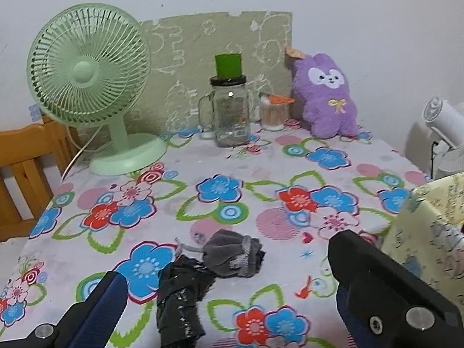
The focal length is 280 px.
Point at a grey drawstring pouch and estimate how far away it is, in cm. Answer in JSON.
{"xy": [231, 253], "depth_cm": 26.3}
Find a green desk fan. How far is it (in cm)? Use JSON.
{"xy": [89, 58], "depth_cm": 33.2}
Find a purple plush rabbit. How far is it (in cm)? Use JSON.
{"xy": [320, 82], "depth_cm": 54.4}
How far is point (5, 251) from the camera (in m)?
0.45
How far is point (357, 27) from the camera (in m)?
0.57
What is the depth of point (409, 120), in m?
0.74
